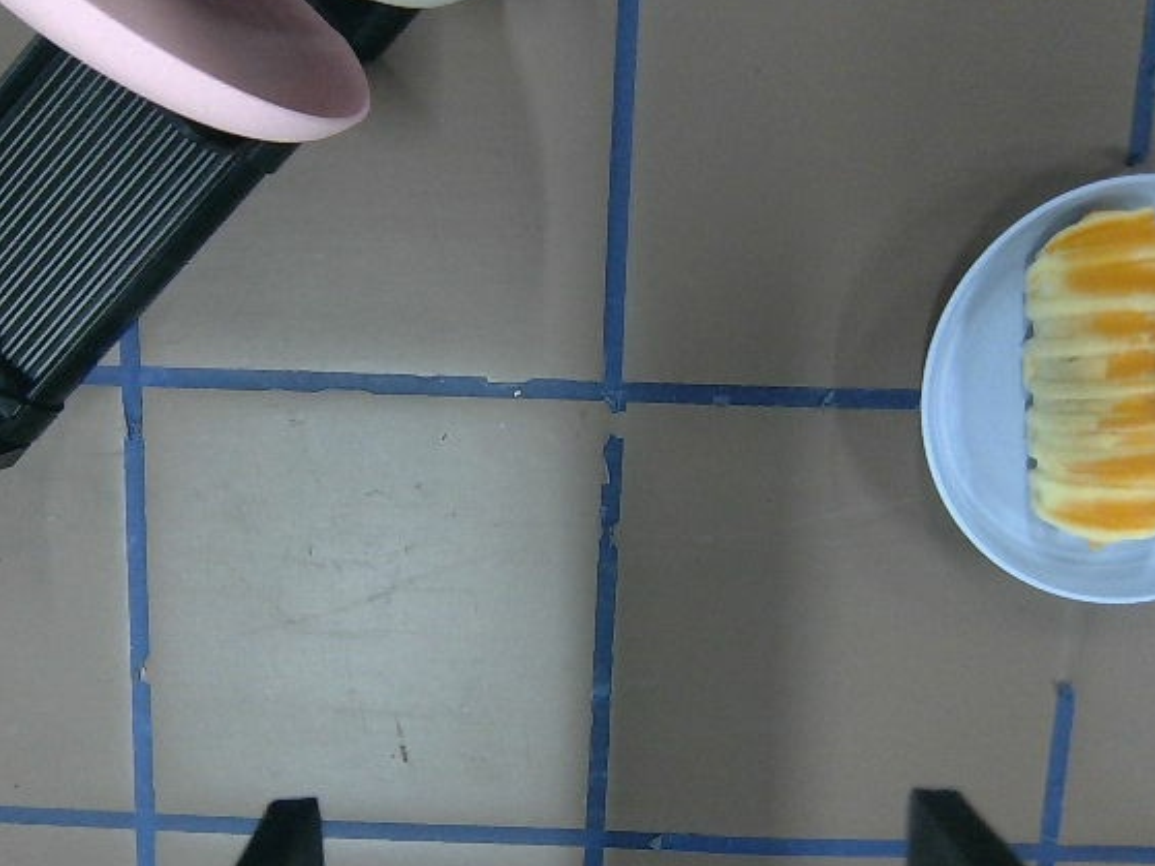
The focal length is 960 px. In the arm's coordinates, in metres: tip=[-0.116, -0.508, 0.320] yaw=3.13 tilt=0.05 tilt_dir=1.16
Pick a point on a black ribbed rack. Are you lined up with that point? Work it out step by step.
Black ribbed rack: pixel (54, 244)
Where the gripper would land: (569, 487)
Gap right in the picture ≈ -0.238 m
Gap up in the picture ≈ 0.121 m
Picture right, in the arm's axes = (cos(yaw), sin(yaw)) = (cos(3.13), sin(3.13)) = (-1.000, 0.012)
Picture up, in the arm's axes = (-sin(yaw), cos(yaw)) = (-0.012, -1.000)
Move = gap right × picture right + gap up × picture up = -0.238 × (-1.000, 0.012) + 0.121 × (-0.012, -1.000) = (0.237, -0.124) m
Goal = tip + move = (-0.116, -0.508) + (0.237, -0.124) = (0.121, -0.632) m
Length of the move = √(0.237² + (-0.124)²) = 0.267 m
Lined up (within 0.02 m)? 0.267 ≥ 0.02, so no
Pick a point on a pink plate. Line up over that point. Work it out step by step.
Pink plate: pixel (178, 36)
Where the gripper would land: (569, 487)
Gap right in the picture ≈ -0.128 m
Gap up in the picture ≈ 0.177 m
Picture right, in the arm's axes = (cos(yaw), sin(yaw)) = (cos(3.13), sin(3.13)) = (-1.000, 0.012)
Picture up, in the arm's axes = (-sin(yaw), cos(yaw)) = (-0.012, -1.000)
Move = gap right × picture right + gap up × picture up = -0.128 × (-1.000, 0.012) + 0.177 × (-0.012, -1.000) = (0.126, -0.179) m
Goal = tip + move = (-0.116, -0.508) + (0.126, -0.179) = (0.010, -0.687) m
Length of the move = √(0.126² + (-0.179)²) = 0.219 m
Lined up already (within 0.02 m)? 0.219 ≥ 0.02, so no
